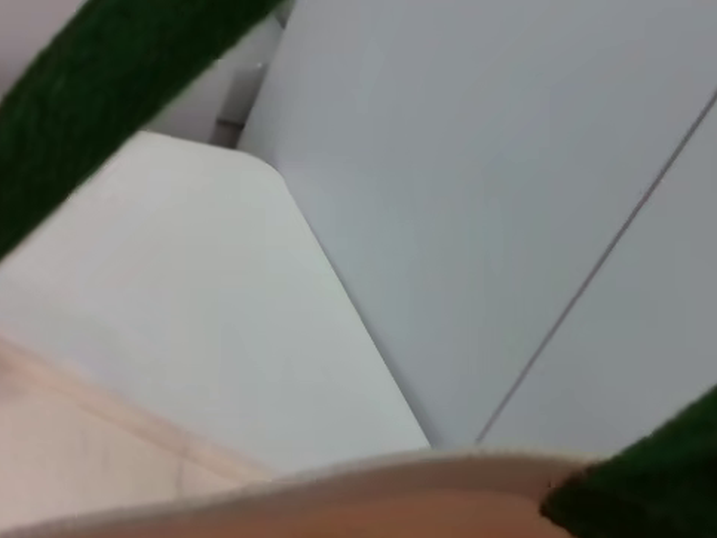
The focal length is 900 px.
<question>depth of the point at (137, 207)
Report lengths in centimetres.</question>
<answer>About 54.9 centimetres</answer>
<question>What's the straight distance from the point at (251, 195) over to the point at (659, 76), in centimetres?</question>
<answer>About 31.8 centimetres</answer>
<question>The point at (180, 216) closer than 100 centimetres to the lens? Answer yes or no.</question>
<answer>Yes</answer>
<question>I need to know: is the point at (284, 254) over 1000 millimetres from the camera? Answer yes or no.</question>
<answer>No</answer>
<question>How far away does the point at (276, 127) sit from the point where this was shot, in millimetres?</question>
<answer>About 690 millimetres</answer>
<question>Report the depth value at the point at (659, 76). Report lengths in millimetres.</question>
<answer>About 383 millimetres</answer>
